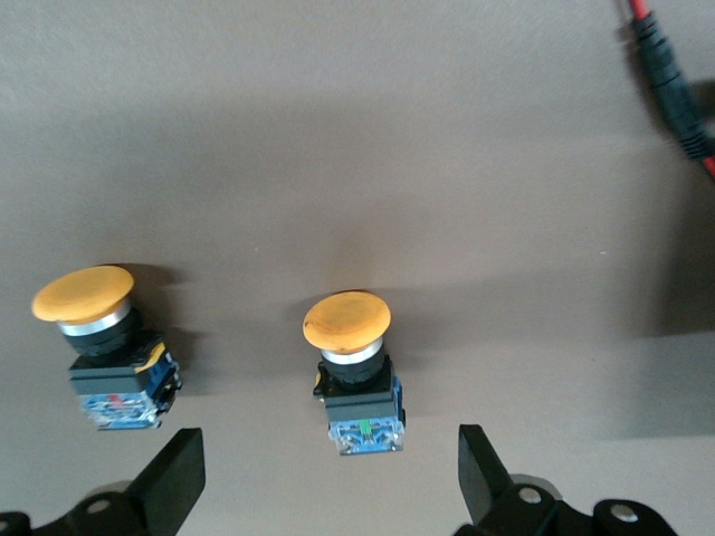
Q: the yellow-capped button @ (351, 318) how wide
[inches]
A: 1.4 inches
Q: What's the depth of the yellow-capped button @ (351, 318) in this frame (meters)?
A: 0.185 meters
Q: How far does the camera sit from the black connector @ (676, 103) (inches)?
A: 6.3 inches
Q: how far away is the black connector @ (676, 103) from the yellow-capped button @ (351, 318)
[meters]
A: 0.150 meters
